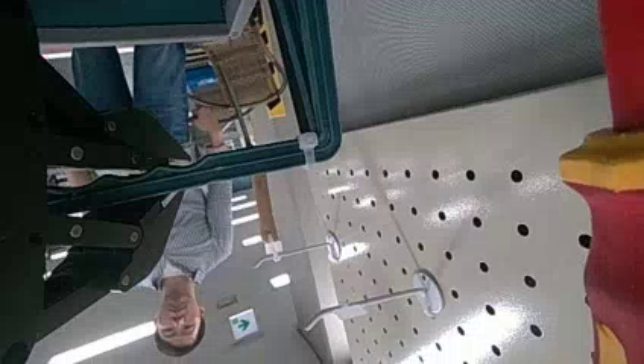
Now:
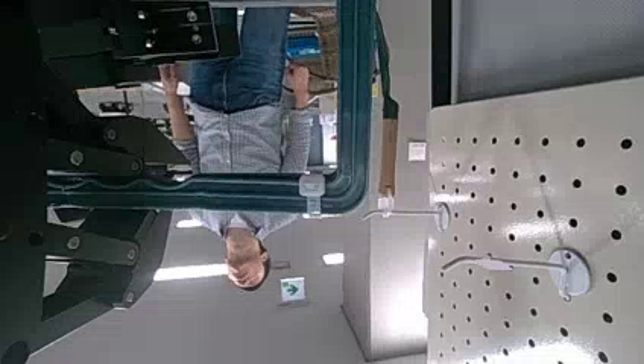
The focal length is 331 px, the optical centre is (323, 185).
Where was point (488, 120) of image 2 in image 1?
[343, 154]
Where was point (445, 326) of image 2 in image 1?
[362, 350]
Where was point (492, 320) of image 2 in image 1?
[392, 341]
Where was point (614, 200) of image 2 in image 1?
[440, 225]
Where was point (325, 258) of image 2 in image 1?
[273, 281]
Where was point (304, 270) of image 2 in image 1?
[252, 301]
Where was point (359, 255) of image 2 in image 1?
[303, 272]
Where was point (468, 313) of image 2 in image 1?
[374, 336]
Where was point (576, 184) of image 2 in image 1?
[413, 211]
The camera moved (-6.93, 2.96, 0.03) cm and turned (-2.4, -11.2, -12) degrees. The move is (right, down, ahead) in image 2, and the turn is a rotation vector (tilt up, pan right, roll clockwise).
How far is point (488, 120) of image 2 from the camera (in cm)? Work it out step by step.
Match in image 1: (343, 154)
Lens distortion: small
Without the rotation = (343, 154) rotated by (2.4, 11.2, 12) degrees = (417, 151)
Parallax in x = 417 - 488 = -71 px
Pixels from centre = 417 - 323 = 94 px
Depth = (focal length · move right - pixels from centre · move ahead) / parallax = (331 · (-6.93) - 94 · 0.03) / (-71) = (-2293.83 - 2.82) / (-71) = -2296.65 / (-71) = 32.3 cm
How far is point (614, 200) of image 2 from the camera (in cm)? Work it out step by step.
Match in image 1: (440, 225)
Lens distortion: small
Without the rotation = (440, 225) rotated by (2.4, 11.2, 12) degrees = (507, 247)
Parallax in x = 507 - 614 = -107 px
Pixels from centre = 507 - 323 = 184 px
Depth = (focal length · move right - pixels from centre · move ahead) / parallax = (331 · (-6.93) - 184 · 0.03) / (-107) = (-2293.83 - 5.52) / (-107) = -2299.35 / (-107) = 21.5 cm
